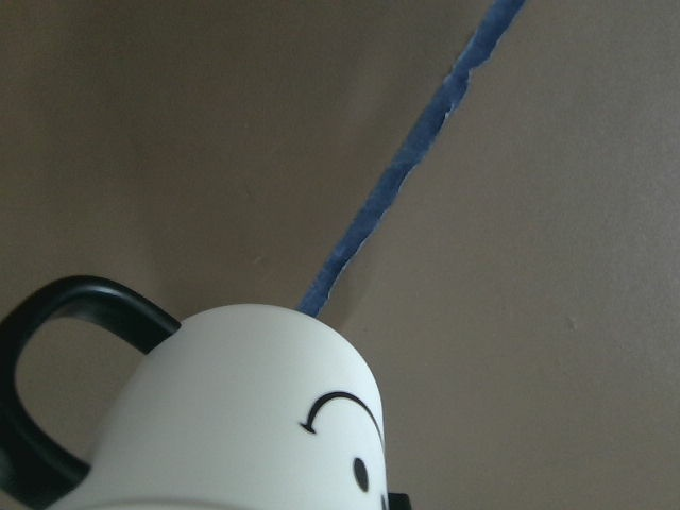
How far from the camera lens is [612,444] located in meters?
0.245

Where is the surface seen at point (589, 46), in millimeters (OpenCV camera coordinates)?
(85, -72, 168)

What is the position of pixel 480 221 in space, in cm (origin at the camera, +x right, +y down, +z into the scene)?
(5.5, -1.4, 19.3)

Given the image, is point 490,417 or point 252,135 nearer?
point 252,135

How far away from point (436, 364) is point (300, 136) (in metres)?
0.116

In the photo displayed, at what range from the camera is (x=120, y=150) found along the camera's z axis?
175mm

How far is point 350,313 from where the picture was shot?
20.7 cm

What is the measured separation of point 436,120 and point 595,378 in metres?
0.144

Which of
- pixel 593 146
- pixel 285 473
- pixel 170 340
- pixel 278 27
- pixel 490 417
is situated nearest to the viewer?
pixel 285 473

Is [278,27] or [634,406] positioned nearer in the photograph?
[278,27]

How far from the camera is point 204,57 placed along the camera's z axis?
164 millimetres

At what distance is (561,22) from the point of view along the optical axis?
16.5 cm

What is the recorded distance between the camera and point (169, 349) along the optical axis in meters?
0.126

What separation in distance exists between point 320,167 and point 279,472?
11.6cm

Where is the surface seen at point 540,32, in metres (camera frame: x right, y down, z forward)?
(0.067, -0.076, 0.166)

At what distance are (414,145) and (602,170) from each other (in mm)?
73

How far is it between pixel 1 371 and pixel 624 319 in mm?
225

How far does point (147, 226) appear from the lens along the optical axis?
0.187 m

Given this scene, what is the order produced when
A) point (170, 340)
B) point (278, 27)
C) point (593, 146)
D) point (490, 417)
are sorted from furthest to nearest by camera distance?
1. point (490, 417)
2. point (593, 146)
3. point (278, 27)
4. point (170, 340)

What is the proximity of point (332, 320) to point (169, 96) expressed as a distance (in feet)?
0.347

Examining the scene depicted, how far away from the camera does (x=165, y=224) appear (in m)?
0.187

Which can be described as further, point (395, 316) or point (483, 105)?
point (395, 316)

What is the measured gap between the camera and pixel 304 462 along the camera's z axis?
3.80 inches
